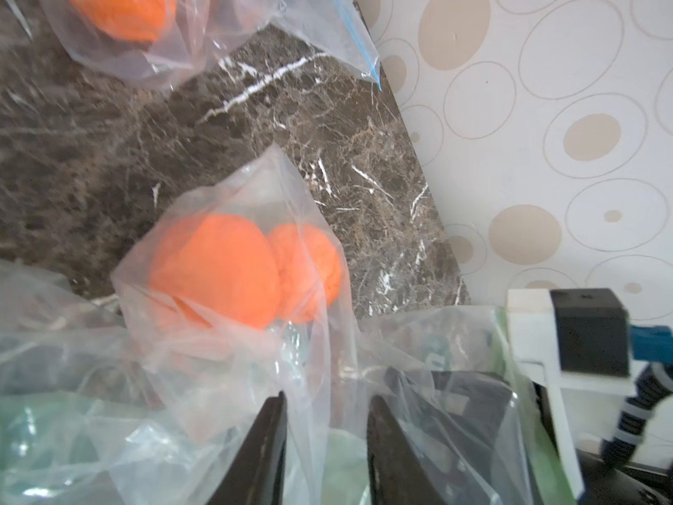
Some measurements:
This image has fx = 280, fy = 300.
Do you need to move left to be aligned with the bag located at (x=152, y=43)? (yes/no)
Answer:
Yes
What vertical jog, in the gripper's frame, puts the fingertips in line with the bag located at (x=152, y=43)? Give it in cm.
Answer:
Go 11.5 cm up.
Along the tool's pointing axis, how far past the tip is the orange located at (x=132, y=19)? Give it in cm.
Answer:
13.0 cm more.
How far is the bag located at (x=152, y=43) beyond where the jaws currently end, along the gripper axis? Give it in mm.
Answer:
I'd say 137 mm.
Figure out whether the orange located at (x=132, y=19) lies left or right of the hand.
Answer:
Confirmed: left.
